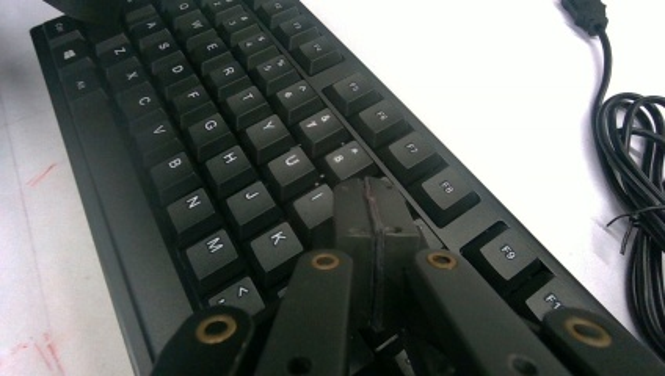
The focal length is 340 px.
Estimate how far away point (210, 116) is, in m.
0.138
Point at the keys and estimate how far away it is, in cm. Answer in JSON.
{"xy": [228, 165], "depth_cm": 12.7}
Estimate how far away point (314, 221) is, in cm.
11.5
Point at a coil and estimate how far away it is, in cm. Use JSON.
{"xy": [628, 155], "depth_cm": 14.1}
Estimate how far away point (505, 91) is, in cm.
17.0
